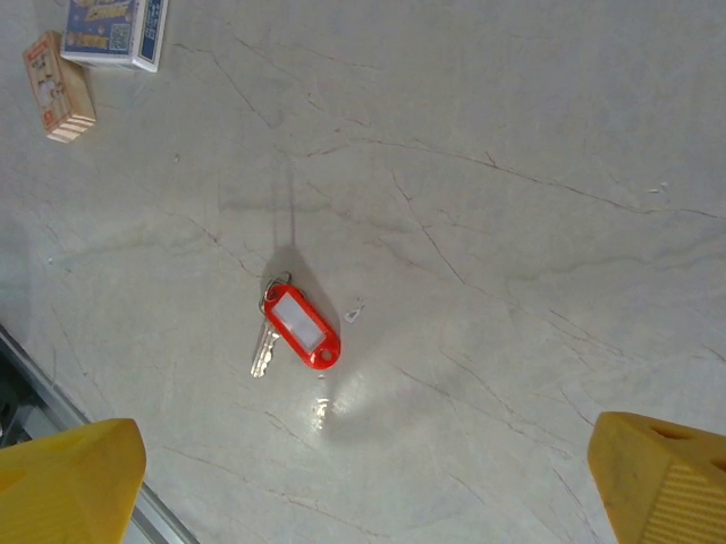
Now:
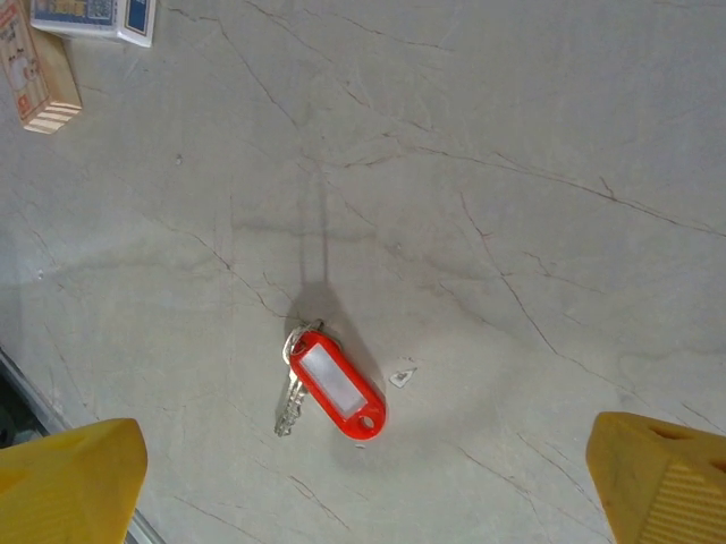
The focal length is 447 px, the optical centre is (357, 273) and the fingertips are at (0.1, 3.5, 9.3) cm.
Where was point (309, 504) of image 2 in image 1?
[280, 435]
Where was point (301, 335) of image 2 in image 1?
[273, 287]
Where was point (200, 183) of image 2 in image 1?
[193, 175]
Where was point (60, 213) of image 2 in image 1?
[72, 208]
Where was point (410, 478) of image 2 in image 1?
[360, 398]
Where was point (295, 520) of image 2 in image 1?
[269, 451]
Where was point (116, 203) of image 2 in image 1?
[121, 196]
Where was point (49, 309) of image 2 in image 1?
[56, 292]
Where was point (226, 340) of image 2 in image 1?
[212, 301]
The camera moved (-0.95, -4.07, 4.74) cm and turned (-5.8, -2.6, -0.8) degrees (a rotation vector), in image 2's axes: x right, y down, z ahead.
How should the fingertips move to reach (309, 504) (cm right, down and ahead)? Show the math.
In image 1: (280, 435)
Lens distortion: small
With the camera's turn undone = (280, 435) rotated by (5.8, 2.6, 0.8) degrees = (301, 384)
Shift in y = 384 − 504 = -120 px
Pixels from centre = 384 − 273 = 111 px
Depth = (focal length × move down − pixels from centre × move ahead) ÷ shift = (447 × (-4.07) − 111 × 4.74) ÷ (-120) = (-1819.29 − 526.14) ÷ (-120) = -2345.43 ÷ (-120) = 19.5 cm
Right of the camera = (x − centre x) × depth ÷ focal length = (309 − 357) × 19.5 ÷ 447 = -2.1 cm
Down from the camera = (y − centre y) × depth ÷ focal length = (504 − 273) × 19.5 ÷ 447 = 10.1 cm
Offset = (right, down, depth) − fingertips = (-2.1, 10.1, 19.5) − (0.1, 3.5, 9.3) = (-2.2, 6.6, 10.2) cm
Between the fingers? no
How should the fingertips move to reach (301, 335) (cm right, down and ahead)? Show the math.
In image 1: (273, 287)
Lens distortion: small
With the camera's turn undone = (273, 287) rotated by (5.8, 2.6, 0.8) degrees = (294, 241)
Shift in y = 241 − 335 = -94 px
Pixels from centre = 241 − 273 = -32 px
Depth = (focal length × move down − pixels from centre × move ahead) ÷ shift = (447 × (-4.07) − (-32) × 4.74) ÷ (-94) = (-1819.29 − (-151.68)) ÷ (-94) = -1667.61 ÷ (-94) = 17.7 cm
Right of the camera = (x − centre x) × depth ÷ focal length = (301 − 357) × 17.7 ÷ 447 = -2.2 cm
Down from the camera = (y − centre y) × depth ÷ focal length = (335 − 273) × 17.7 ÷ 447 = 2.5 cm
Offset = (right, down, depth) − fingertips = (-2.2, 2.5, 17.7) − (0.1, 3.5, 9.3) = (-2.3, -1.0, 8.4) cm
Between the fingers? no
